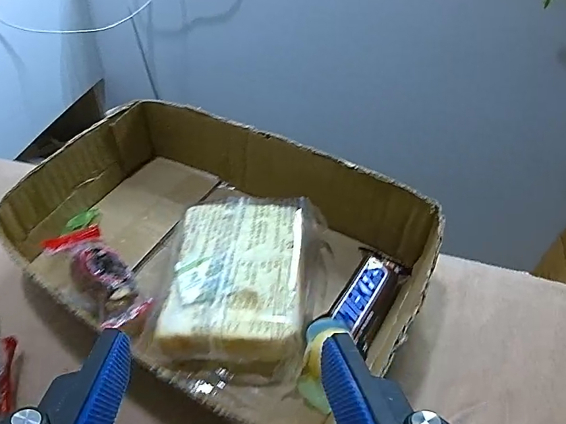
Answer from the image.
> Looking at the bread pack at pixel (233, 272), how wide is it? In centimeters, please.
8.6
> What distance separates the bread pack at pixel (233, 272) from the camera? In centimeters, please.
24.0
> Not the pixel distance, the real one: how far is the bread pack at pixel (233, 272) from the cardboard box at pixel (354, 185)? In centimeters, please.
10.1
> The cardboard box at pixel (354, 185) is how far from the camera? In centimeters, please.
26.6
